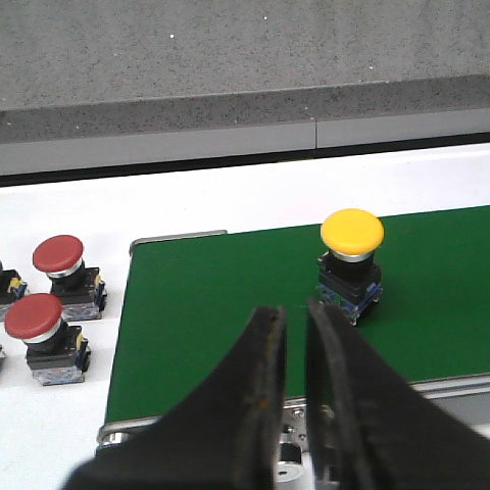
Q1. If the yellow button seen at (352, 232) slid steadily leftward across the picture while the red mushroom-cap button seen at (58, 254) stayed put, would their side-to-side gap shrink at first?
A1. yes

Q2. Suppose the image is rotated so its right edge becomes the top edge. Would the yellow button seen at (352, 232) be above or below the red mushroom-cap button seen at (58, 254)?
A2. above

